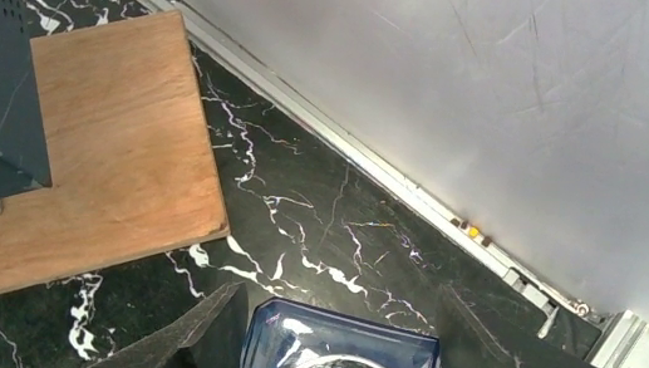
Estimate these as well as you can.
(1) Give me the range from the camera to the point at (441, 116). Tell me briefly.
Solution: The distance between the lens and the point at (441, 116) is 36.9 cm.
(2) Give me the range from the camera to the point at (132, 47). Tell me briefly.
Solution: The distance between the lens and the point at (132, 47) is 49.9 cm.
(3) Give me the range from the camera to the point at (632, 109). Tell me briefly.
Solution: The distance between the lens and the point at (632, 109) is 24.5 cm.
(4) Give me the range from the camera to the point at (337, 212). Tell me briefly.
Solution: The distance between the lens and the point at (337, 212) is 45.0 cm.
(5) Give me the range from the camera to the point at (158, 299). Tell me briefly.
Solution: The distance between the lens and the point at (158, 299) is 42.2 cm.
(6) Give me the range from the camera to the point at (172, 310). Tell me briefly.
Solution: The distance between the lens and the point at (172, 310) is 41.8 cm.
